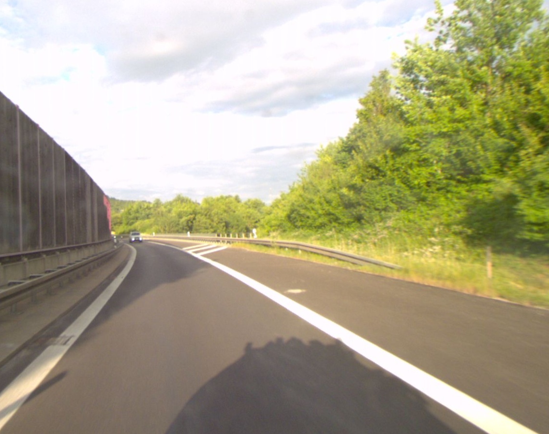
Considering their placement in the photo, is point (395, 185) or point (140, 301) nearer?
point (140, 301)

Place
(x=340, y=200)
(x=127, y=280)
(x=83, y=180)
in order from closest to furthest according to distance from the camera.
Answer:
(x=127, y=280) → (x=83, y=180) → (x=340, y=200)

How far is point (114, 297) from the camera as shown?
427 inches

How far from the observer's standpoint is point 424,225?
19.2 metres

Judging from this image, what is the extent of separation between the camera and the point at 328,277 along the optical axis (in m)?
14.3

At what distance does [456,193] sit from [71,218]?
15.8 meters

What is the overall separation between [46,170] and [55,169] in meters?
1.33

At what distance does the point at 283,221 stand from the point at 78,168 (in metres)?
17.9

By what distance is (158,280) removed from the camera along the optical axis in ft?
46.8

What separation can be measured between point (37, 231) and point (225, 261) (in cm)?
1122

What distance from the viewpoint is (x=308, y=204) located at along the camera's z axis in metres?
30.1

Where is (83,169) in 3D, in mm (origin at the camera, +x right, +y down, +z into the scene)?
(-9821, -2454, 20876)

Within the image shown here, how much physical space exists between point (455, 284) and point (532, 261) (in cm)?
341

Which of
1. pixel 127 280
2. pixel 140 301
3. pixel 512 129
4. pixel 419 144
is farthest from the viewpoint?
pixel 419 144

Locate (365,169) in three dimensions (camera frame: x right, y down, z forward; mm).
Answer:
(3981, -2256, 23170)

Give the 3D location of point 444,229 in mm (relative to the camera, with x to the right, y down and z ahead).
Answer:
(5795, 497, 18073)

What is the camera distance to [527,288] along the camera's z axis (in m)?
12.0

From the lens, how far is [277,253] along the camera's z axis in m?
24.5

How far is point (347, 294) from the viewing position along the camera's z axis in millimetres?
10880

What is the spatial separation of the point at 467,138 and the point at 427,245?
4981 mm

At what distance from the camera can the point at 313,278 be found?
14.2 metres

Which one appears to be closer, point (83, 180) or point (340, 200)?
point (83, 180)

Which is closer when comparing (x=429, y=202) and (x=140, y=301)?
(x=140, y=301)
